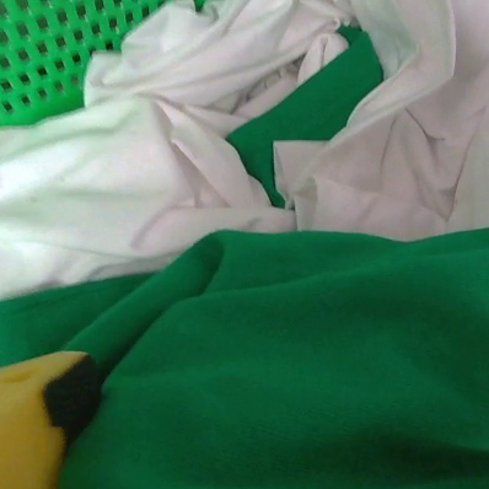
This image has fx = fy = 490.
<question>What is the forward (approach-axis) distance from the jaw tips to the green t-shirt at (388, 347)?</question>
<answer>0.7 cm</answer>
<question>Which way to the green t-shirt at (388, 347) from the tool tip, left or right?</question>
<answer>Right</answer>
